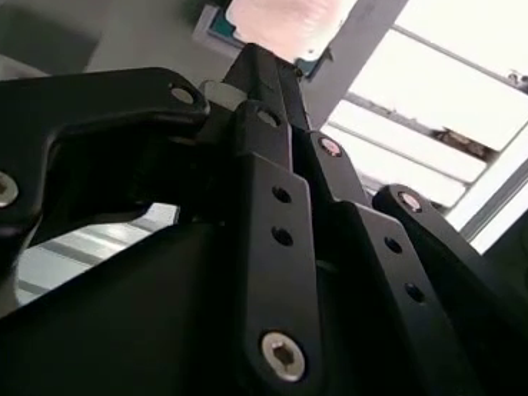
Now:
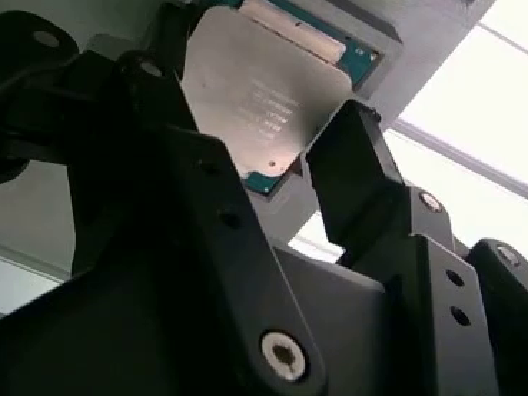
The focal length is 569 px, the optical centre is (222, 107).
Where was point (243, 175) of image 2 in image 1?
[292, 61]
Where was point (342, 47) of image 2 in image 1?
out of view
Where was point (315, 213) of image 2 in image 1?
[343, 101]
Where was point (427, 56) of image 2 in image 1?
out of view
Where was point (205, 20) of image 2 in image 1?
out of view
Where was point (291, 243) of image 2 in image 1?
[325, 127]
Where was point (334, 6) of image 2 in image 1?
out of view
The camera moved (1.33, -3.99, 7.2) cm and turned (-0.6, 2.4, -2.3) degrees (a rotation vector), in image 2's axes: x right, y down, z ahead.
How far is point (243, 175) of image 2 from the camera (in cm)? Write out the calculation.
Match in image 1: (292, 61)
Lens distortion: small
Corrected for the turn = (292, 61) rotated by (0.6, -2.4, 2.3) degrees = (270, 58)
Shift in y = 58 - 175 = -117 px
Pixels from centre = 58 - 107 = -49 px
Depth = (focal length * move down - pixels from centre * move ahead) / shift = (569 * (-3.99) - (-49) * 7.2) / (-117) = (-2270.31 - (-352.8)) / (-117) = -1917.51 / (-117) = 16.4 cm
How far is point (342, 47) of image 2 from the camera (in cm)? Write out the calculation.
Match in image 1: out of view, so can't triangulate
Depth by eye ~ 14.2 cm
